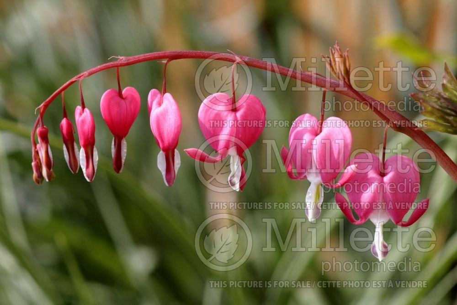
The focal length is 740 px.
Prompt: Let me check the distance from the bleeding heart flower at (x=381, y=194) to the white inner petal at (x=314, y=200). In mm, please. Return JSON.
Response: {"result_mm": 18}

Prompt: What's the camera's distance to the point at (x=360, y=198) in mm? Return JSON.
Response: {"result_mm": 199}

Prompt: Depth reading at the white inner petal at (x=314, y=200) in mm? Return JSON.
Response: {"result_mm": 201}

Prompt: What distance is the bleeding heart flower at (x=381, y=194) from the camera at in mm? Return JSON.
Response: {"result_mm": 197}

Prompt: Checking: how far is the magenta petal at (x=401, y=186) from my camera right now in mm? Return JSON.
Response: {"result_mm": 197}

